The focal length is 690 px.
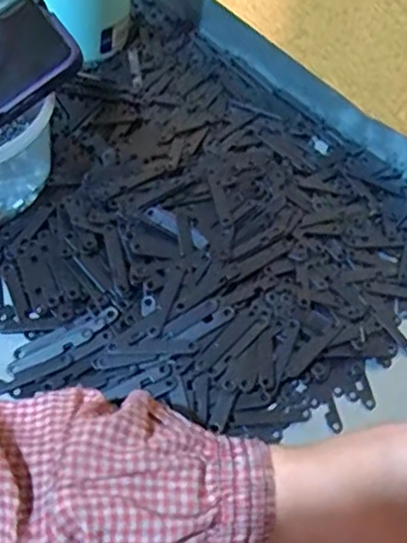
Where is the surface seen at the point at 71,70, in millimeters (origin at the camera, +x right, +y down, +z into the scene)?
(-83, -125, 430)

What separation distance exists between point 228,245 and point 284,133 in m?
0.148

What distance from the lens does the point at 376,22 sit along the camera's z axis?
1331mm

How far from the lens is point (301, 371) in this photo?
0.406 metres

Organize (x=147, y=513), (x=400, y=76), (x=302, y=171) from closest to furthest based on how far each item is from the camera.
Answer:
(x=147, y=513) < (x=302, y=171) < (x=400, y=76)

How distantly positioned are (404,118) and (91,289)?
1.119 metres

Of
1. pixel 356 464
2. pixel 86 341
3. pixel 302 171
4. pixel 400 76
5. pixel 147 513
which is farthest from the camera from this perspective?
pixel 400 76

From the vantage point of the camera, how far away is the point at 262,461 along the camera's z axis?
302mm

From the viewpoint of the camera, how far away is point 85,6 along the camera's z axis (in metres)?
0.534

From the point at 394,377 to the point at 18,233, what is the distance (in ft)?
0.834

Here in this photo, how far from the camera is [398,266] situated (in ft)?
1.577

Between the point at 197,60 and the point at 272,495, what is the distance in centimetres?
41.0

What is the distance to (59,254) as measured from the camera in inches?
16.89

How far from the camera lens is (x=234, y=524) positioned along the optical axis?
0.286m

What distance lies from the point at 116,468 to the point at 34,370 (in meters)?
0.131

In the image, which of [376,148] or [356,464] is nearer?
[356,464]

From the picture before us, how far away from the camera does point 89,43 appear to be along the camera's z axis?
0.558 meters

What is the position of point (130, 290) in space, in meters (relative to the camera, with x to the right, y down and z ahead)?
(-0.044, 0.012, 0.412)

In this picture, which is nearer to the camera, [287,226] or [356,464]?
[356,464]

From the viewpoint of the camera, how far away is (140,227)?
440mm

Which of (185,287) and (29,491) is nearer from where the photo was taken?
(29,491)

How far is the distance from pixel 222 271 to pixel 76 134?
17.0cm

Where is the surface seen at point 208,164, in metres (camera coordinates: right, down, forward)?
(0.004, -0.076, 0.490)
